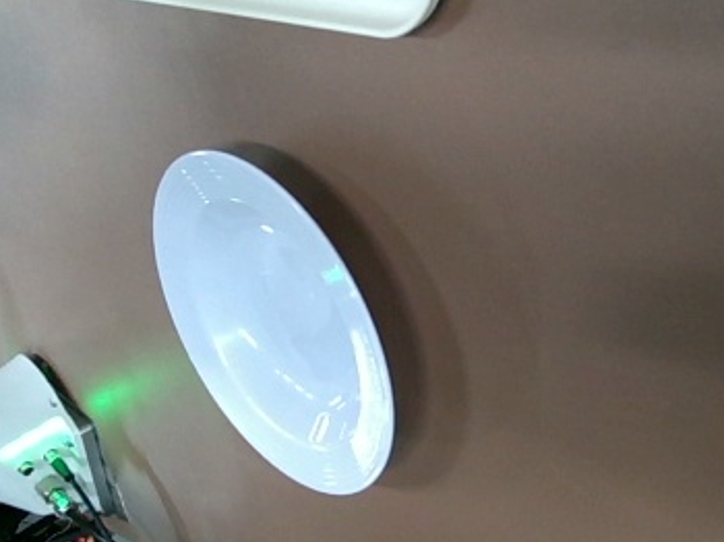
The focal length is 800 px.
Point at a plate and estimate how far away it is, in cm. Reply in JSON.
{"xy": [274, 321], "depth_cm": 50.9}
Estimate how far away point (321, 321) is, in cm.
46.9
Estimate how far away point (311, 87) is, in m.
0.399
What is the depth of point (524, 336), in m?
0.366
